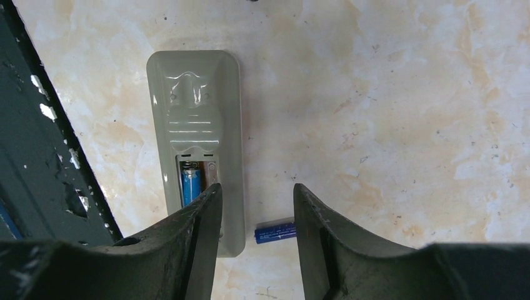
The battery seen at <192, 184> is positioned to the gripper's left.
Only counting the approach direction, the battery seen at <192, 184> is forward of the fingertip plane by 0.7 cm.
